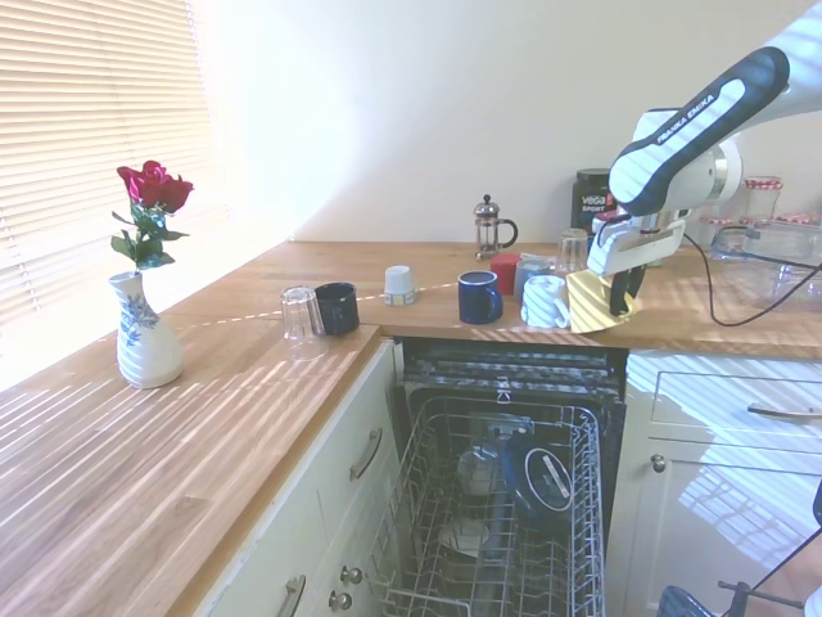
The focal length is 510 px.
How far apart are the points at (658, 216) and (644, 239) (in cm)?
5.8
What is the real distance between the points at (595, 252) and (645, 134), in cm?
18.8
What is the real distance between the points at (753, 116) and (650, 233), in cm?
29.4
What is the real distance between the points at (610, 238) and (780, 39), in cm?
33.2
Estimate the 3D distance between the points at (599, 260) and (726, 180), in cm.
20.5
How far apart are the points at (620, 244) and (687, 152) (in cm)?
23.4
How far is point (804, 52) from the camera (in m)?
0.498
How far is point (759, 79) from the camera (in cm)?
52.0
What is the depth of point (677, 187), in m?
0.664
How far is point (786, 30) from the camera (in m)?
0.517
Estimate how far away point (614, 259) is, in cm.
82.4
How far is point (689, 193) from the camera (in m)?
0.677
